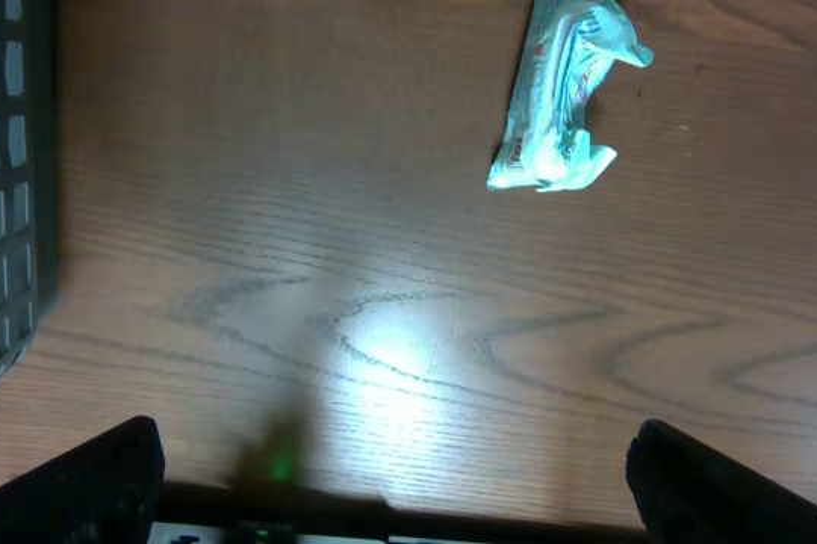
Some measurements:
Distance and direction, both horizontal and vertical, from the gripper's aim to the teal packet?
(1) right: 9.5 cm, up: 7.1 cm
(2) left: 9.5 cm, down: 7.1 cm
(3) left: 9.5 cm, up: 7.1 cm
(4) right: 9.5 cm, down: 7.1 cm
(1)
How much does the wrist need to advance for the fingertips to be even with the teal packet?
(1) 30.6 cm
(2) 13.5 cm
(3) 20.3 cm
(4) 46.0 cm
(3)
